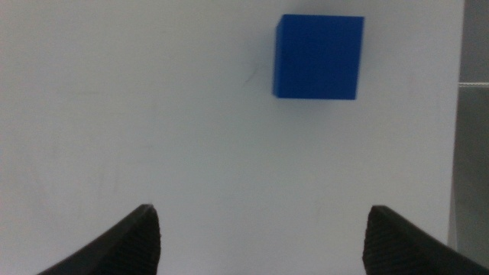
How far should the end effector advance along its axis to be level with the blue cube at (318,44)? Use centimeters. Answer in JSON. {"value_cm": 12.0}
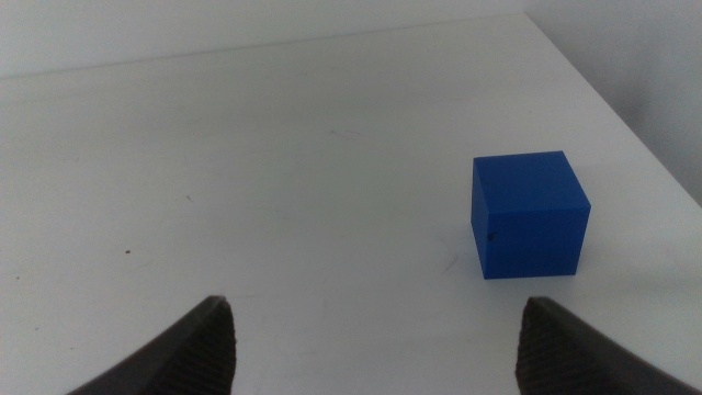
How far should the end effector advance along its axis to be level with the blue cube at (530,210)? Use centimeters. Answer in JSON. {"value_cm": 13.6}
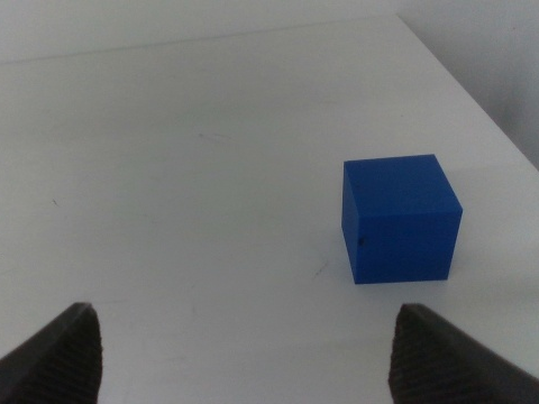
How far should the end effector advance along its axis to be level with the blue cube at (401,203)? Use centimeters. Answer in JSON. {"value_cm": 14.5}
